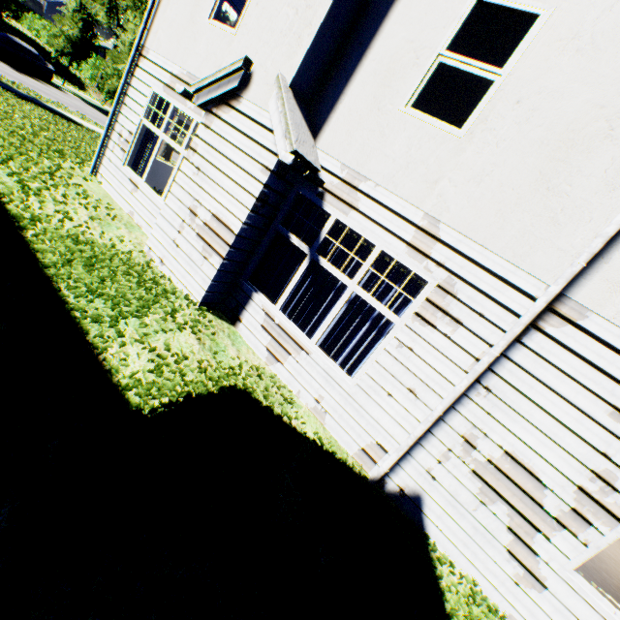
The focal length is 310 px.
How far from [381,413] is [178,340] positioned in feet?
10.3

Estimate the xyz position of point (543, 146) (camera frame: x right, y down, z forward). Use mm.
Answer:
(2745, -1915, 3637)

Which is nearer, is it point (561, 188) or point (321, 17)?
point (561, 188)

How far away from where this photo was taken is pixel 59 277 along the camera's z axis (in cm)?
411

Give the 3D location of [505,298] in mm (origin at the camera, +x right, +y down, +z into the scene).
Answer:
(2401, -137, 3812)

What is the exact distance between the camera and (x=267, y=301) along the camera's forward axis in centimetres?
563

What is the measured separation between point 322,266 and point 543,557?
4779mm

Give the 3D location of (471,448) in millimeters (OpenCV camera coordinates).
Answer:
(2071, 1773, 3980)

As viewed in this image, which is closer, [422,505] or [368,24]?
[422,505]

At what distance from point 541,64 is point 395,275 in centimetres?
297

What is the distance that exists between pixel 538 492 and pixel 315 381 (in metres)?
3.13

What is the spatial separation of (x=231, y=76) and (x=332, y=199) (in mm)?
2656

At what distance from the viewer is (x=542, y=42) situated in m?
3.65

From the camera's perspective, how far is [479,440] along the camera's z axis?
155 inches

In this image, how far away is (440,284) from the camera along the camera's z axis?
164 inches

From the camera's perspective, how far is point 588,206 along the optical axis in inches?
135

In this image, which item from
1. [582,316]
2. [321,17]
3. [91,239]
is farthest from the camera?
[91,239]

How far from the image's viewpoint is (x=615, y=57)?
11.0ft

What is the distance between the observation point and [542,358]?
3625 millimetres

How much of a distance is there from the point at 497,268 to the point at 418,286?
42.9 inches

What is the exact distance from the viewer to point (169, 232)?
601 cm

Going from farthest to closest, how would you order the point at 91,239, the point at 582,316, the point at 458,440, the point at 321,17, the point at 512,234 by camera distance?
1. the point at 91,239
2. the point at 321,17
3. the point at 458,440
4. the point at 512,234
5. the point at 582,316

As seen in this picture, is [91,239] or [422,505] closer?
[422,505]
